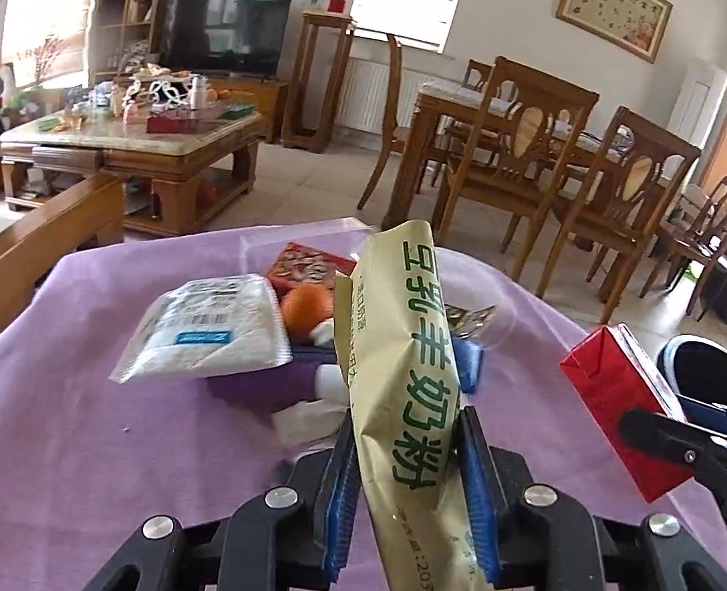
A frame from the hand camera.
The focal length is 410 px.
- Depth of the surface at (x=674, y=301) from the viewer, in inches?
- 93.3 in
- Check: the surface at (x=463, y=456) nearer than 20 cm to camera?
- yes
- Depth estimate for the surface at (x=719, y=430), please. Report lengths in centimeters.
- 13.7 cm
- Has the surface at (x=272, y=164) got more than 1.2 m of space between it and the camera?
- yes
